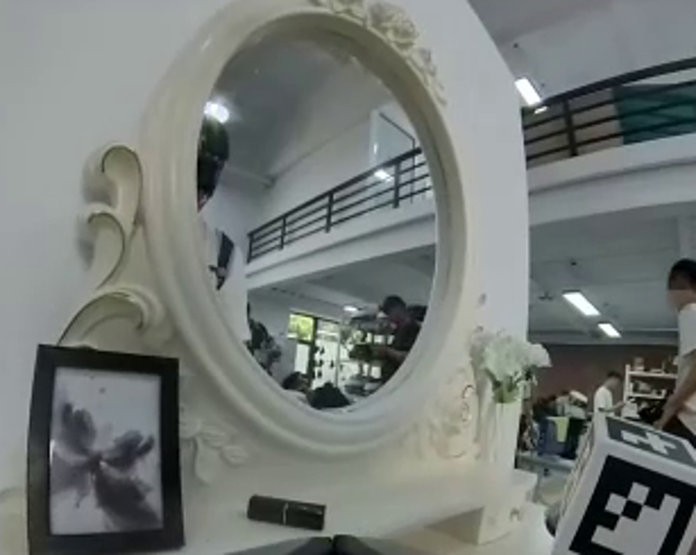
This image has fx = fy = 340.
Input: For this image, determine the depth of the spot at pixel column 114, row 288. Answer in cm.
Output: Approx. 25.7 centimetres.
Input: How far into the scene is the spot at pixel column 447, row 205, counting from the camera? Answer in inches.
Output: Approx. 26.0 inches.
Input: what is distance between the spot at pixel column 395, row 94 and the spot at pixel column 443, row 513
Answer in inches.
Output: Approx. 26.7 inches.
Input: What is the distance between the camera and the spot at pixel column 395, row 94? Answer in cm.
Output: Approx. 62.8 centimetres.
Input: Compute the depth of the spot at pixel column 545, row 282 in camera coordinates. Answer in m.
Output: Approx. 4.112 metres.
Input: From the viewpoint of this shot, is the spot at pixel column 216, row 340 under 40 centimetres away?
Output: Yes.
